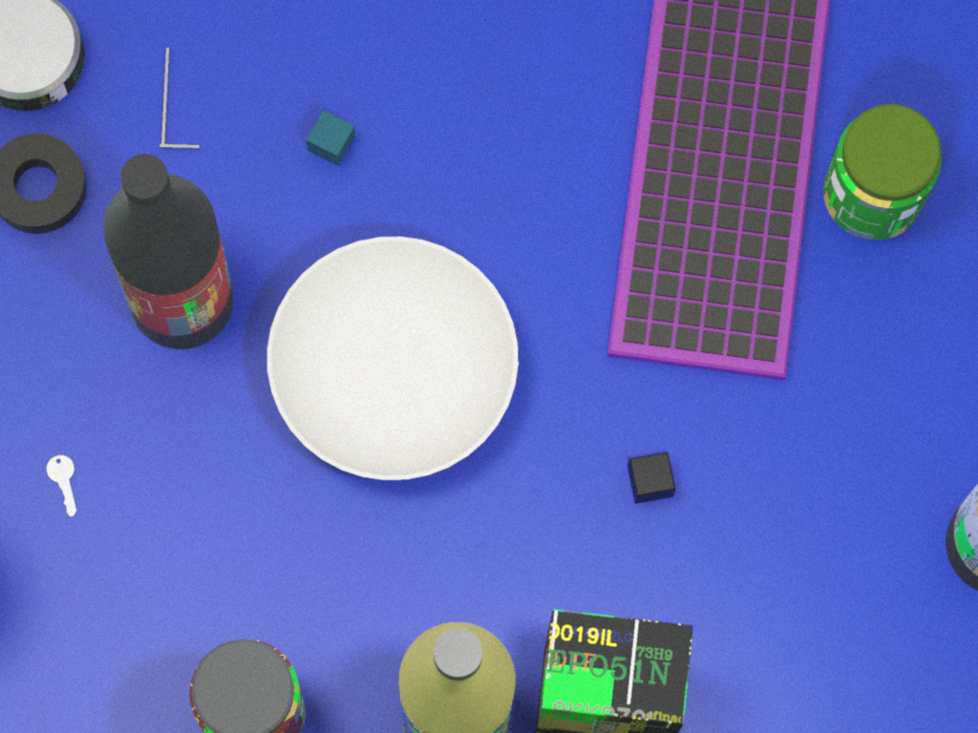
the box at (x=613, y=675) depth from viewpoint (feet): 7
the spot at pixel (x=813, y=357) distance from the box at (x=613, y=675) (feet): 1
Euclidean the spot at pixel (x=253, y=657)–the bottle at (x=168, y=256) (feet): 1
